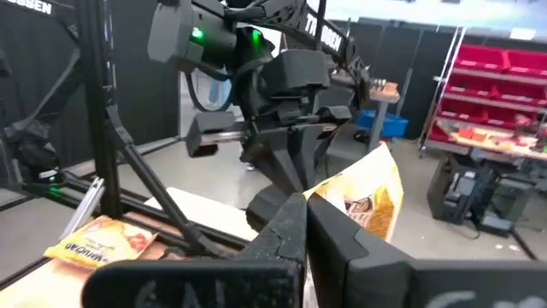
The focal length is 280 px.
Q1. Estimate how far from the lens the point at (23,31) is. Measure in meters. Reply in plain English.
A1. Maybe 1.80 m.

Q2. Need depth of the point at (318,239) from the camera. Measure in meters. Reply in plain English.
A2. The camera is 0.08 m from the point at (318,239).

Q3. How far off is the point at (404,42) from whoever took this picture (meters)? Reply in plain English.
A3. Roughly 3.81 m.

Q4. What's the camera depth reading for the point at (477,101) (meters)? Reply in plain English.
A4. Close to 3.46 m.

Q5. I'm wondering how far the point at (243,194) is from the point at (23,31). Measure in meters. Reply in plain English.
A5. Around 1.89 m.

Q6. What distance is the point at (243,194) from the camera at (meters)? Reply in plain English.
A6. Around 2.37 m.

